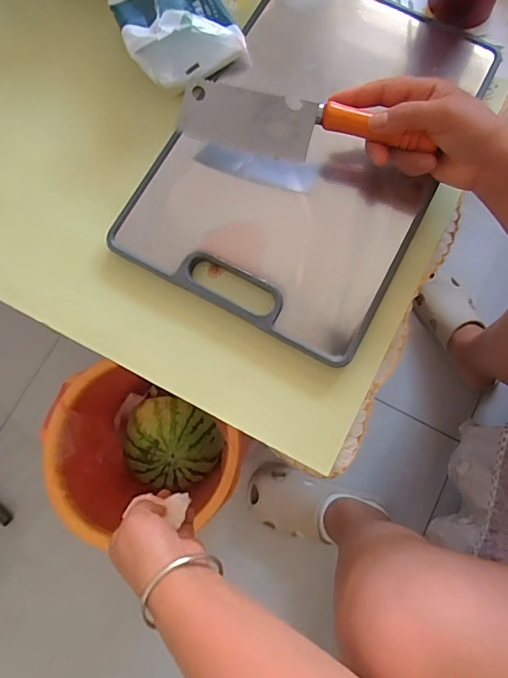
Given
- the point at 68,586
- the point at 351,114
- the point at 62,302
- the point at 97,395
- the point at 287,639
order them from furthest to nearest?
the point at 68,586
the point at 97,395
the point at 62,302
the point at 287,639
the point at 351,114

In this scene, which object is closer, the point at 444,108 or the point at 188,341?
the point at 444,108

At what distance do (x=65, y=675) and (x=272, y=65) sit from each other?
1.166 meters

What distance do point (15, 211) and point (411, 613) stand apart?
0.475 metres

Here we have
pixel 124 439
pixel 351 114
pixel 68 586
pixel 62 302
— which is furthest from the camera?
pixel 68 586

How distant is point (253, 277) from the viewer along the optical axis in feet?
1.266

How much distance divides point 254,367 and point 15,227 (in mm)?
241

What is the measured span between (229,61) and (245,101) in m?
0.083

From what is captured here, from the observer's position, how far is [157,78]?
393 mm

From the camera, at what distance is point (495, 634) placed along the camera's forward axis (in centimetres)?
34.2

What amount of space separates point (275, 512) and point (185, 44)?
73.4cm

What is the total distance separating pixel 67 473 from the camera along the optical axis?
66.8 centimetres

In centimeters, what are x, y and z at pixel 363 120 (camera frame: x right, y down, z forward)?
(9.1, -17.7, 31.6)

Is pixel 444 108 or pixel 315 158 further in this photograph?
pixel 315 158

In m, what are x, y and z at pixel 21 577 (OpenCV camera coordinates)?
(-0.462, 0.484, 1.121)

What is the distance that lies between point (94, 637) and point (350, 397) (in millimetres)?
993

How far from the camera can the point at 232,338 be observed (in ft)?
1.301

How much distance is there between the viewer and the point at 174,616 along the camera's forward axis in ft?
1.240

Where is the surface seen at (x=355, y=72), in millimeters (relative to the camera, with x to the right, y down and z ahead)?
(103, -266, 385)

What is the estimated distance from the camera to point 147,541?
42.3cm

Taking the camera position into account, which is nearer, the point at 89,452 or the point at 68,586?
the point at 89,452

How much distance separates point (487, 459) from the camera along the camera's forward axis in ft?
1.970

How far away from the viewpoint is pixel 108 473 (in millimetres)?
711
